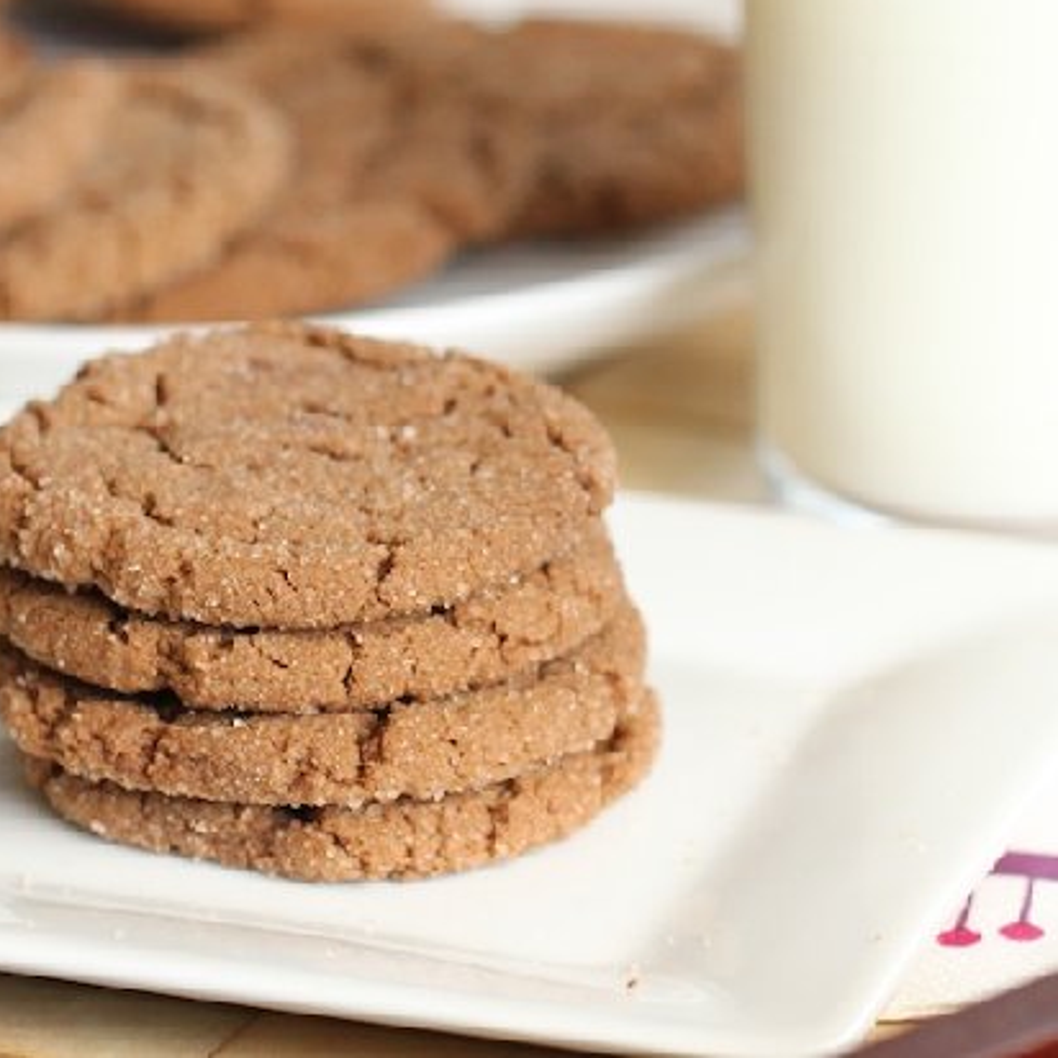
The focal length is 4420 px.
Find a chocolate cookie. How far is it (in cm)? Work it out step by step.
Position in the image: (322, 738)
Edges: (14, 738), (635, 702)
Size in pixels = √((635 - 14)² + (738 - 702)²) = 622 px
Real size ≈ 7.1 cm
Depth = focal length · real size / size in pixels = 4420 · 7.1 / 622 = 50.5 cm
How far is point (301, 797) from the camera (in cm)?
50.1
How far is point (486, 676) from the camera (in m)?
0.50
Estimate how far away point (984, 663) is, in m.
0.54
